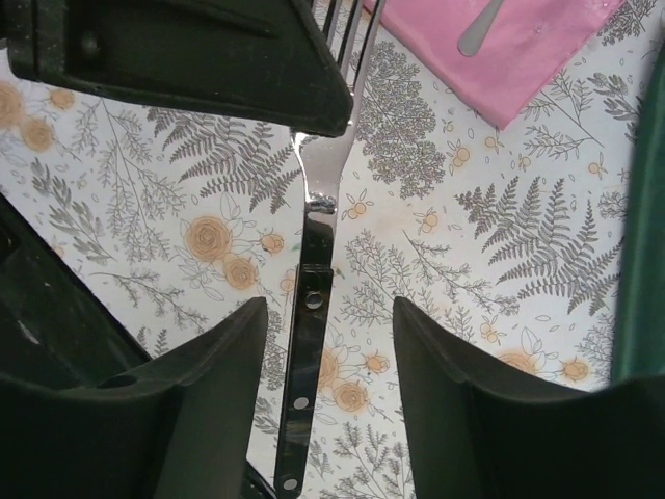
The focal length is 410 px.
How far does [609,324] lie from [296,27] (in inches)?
14.31

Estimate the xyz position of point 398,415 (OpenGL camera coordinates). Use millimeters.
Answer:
(59, -145, -365)

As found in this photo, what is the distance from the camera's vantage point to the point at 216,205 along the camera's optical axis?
352 millimetres

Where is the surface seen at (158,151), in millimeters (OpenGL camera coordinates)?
(-150, 88, -349)

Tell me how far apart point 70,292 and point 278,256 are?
0.641 ft

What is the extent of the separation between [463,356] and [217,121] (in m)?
0.31

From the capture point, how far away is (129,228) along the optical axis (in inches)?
14.10

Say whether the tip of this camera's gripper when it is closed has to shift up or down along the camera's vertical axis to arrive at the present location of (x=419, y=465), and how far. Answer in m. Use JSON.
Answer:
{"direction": "down", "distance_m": 0.033}

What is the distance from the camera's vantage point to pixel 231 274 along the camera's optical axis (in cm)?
35.8

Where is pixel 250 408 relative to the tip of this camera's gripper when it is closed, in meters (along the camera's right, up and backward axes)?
(-0.022, -0.026, 0.031)

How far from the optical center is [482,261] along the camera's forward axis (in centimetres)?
34.7

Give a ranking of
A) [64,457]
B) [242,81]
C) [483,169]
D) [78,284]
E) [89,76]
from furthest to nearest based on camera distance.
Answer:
[78,284]
[483,169]
[242,81]
[89,76]
[64,457]

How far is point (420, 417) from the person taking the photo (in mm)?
98

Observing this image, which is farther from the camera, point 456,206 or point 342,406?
point 342,406

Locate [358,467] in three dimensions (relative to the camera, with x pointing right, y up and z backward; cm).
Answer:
(2.4, -19.6, -37.2)

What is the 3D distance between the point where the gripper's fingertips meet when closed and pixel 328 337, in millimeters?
218

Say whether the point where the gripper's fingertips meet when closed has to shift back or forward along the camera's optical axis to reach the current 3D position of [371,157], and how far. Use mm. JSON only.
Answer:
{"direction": "forward", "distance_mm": 192}

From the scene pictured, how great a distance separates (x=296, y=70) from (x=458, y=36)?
0.27 m

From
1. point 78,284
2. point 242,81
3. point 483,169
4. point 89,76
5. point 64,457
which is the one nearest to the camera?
point 64,457

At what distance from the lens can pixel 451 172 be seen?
13.38 inches

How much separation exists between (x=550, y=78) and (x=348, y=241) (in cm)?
20.3

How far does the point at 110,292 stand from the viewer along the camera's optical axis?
0.36 meters

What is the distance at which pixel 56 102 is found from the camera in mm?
349

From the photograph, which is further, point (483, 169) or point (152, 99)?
point (483, 169)

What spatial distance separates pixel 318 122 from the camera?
4.95 inches

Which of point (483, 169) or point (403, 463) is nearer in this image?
point (483, 169)

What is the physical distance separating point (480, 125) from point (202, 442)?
32.9 cm
